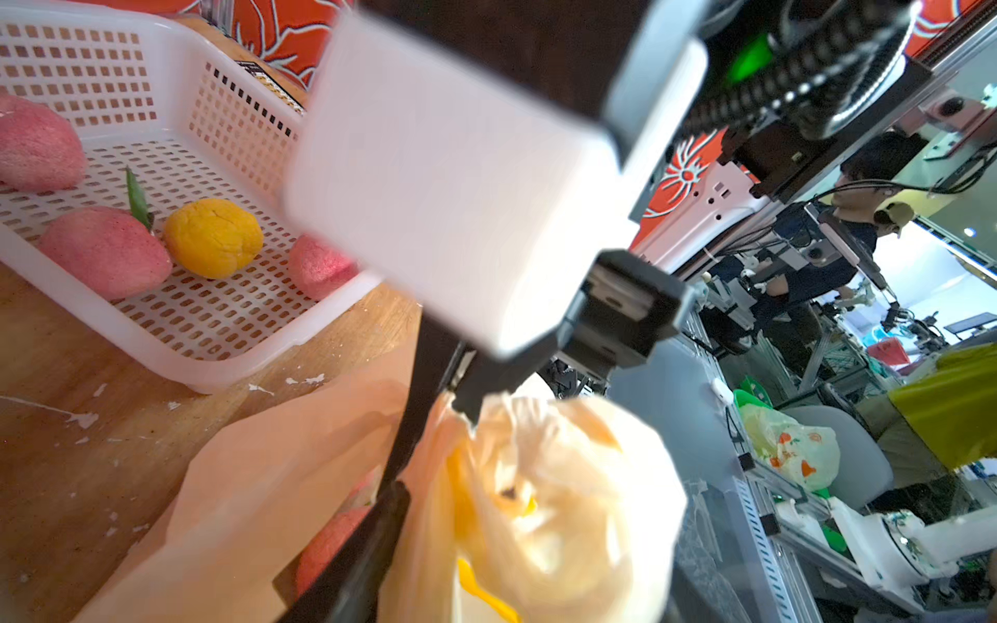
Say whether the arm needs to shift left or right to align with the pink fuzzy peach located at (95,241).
left
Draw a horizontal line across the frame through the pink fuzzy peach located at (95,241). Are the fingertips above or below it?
below
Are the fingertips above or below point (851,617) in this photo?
above
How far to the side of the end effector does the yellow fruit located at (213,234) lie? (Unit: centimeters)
left 25.0 cm
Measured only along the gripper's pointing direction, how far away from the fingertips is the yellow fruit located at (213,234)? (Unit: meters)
0.230 m
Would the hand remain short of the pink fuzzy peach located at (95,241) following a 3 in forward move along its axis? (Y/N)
Y
